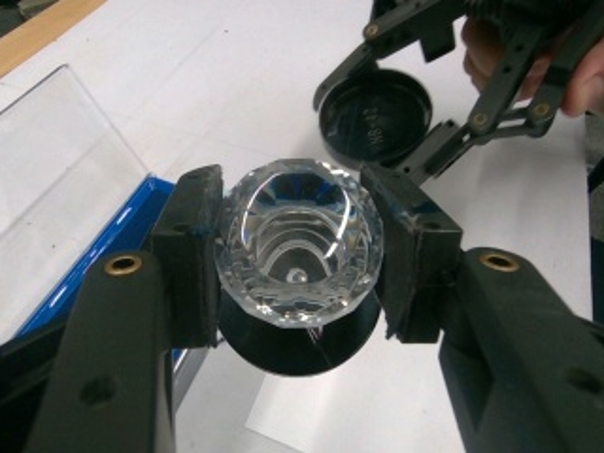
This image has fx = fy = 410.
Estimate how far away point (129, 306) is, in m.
0.07
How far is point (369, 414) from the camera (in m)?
0.20
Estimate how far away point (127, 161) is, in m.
0.31
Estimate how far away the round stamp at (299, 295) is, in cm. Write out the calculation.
Real size: about 5.4 cm
Edges: (299, 159), (299, 374)
Size in the image = 374 - 159 = 215 px
Depth = focal length * real size / size in the image = 410 * 5.4 / 215 = 10.3 cm
